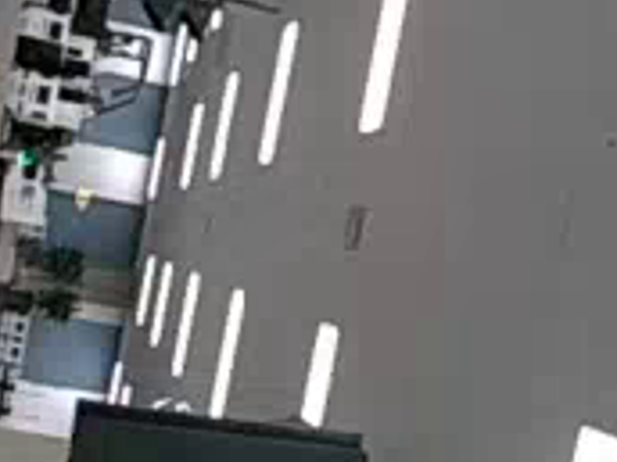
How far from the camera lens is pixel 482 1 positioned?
3611mm

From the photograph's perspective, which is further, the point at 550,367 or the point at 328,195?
the point at 328,195

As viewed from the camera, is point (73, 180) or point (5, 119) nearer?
point (5, 119)

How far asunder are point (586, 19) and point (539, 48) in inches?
10.26

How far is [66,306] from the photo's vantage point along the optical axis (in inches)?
362.49

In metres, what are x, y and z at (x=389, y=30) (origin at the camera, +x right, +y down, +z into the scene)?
(0.427, -1.115, 4.520)

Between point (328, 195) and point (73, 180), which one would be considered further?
point (73, 180)

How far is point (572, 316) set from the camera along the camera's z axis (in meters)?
2.588

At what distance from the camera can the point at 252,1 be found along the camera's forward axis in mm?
7700

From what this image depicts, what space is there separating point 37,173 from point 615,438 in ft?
20.605

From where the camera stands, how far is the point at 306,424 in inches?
175.87

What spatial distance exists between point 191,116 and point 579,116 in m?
6.794

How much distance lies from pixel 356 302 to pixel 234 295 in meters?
2.566

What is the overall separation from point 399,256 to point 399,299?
0.723 feet

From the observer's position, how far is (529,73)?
3140 millimetres

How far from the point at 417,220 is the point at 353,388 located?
93.8cm

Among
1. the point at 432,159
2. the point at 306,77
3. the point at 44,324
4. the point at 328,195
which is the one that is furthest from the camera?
the point at 44,324

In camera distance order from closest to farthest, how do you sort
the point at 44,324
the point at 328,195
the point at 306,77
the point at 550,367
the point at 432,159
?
1. the point at 550,367
2. the point at 432,159
3. the point at 328,195
4. the point at 306,77
5. the point at 44,324

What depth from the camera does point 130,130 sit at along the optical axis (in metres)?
9.667

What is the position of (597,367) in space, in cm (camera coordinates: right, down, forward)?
(85.2, 41.5, 243.4)

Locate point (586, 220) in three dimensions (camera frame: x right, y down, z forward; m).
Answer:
(0.876, -0.028, 2.637)

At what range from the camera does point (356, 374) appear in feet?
13.161

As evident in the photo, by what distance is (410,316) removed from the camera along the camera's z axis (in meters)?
3.593
